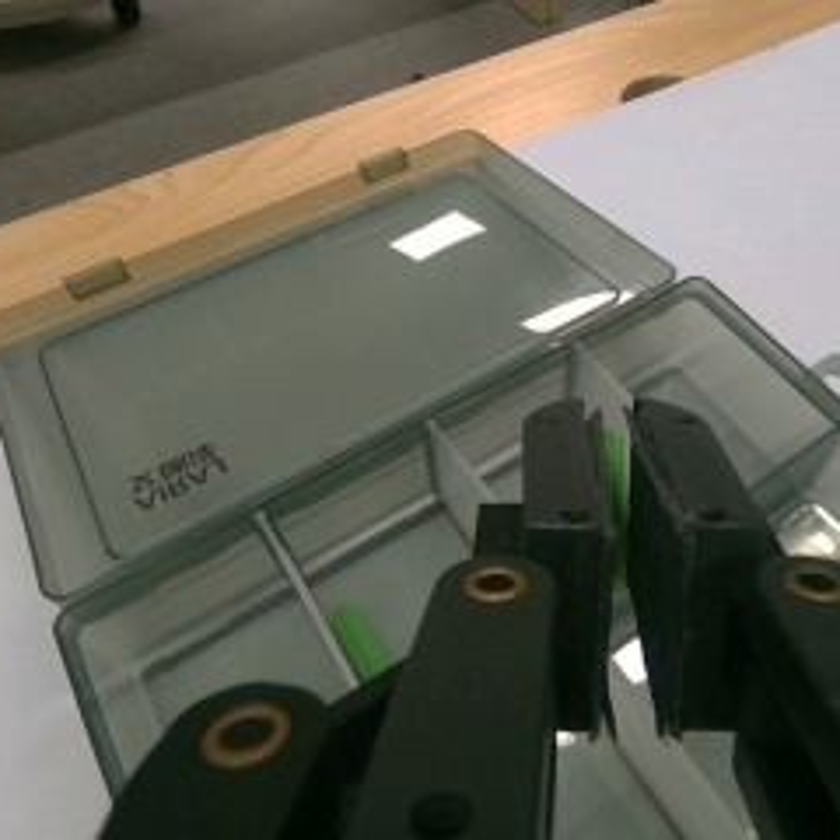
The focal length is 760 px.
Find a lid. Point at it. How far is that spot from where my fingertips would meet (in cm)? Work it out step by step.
Where the fingertips would meet: pixel (593, 470), depth ≈ 11.4 cm
Lid: pixel (215, 358), depth ≈ 25.5 cm
Forward = object depth − fingertip depth = 25.5 − 11.4 = 14.1 cm
Right of the fingertips ≈ -11.5 cm
Down from the fingertips ≈ -2.8 cm
Distance = √(forward² + right² + down²) = √(14.1² + (-11.5)² + (-2.8)²) = 18.4 cm
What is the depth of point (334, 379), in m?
0.25
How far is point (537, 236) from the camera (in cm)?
28.3
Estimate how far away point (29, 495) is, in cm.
20.5
